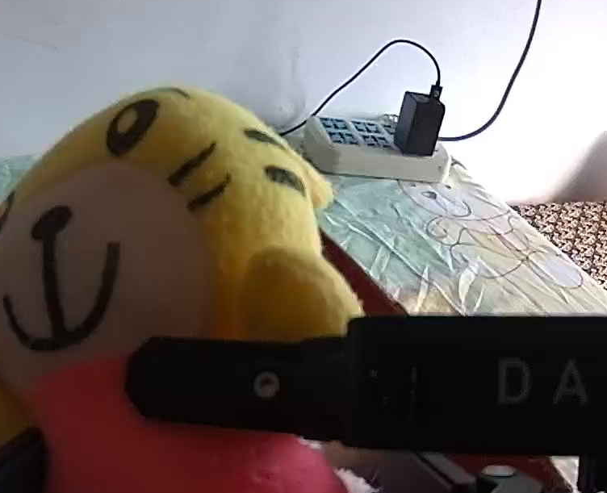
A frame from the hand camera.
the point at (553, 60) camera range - 0.943 m
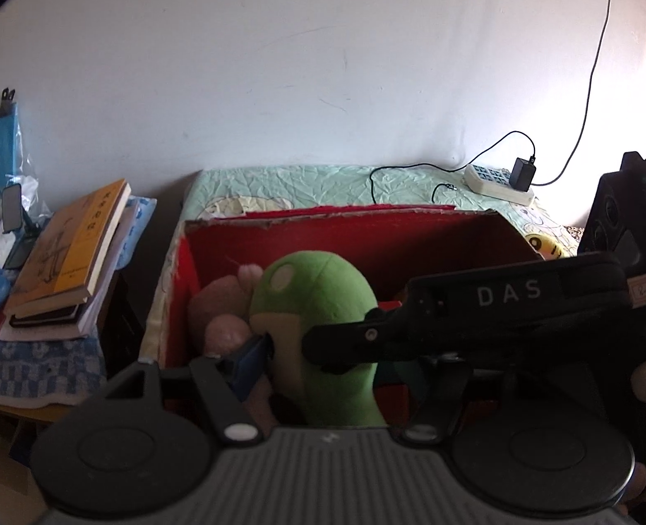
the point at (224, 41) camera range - 0.411 m
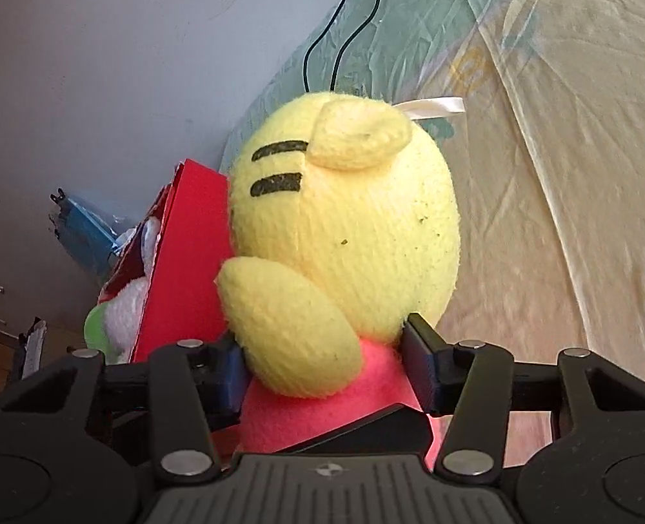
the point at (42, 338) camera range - 1.342 m
